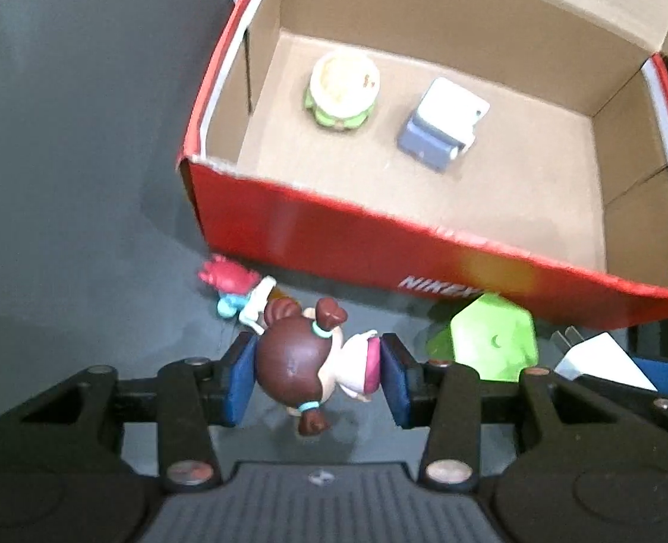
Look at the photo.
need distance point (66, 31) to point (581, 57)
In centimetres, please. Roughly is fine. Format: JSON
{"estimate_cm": 36}
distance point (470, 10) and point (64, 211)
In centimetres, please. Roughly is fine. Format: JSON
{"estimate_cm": 30}
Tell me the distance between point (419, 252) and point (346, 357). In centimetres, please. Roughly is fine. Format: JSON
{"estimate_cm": 8}
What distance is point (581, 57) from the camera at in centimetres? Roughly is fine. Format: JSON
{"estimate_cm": 30}
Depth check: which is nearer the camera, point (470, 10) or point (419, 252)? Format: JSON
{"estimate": "point (419, 252)"}
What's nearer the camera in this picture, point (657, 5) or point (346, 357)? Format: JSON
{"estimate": "point (346, 357)"}
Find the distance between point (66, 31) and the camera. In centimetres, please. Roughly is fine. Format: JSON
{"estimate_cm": 15}
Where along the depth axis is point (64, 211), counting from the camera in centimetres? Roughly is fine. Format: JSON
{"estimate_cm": 18}
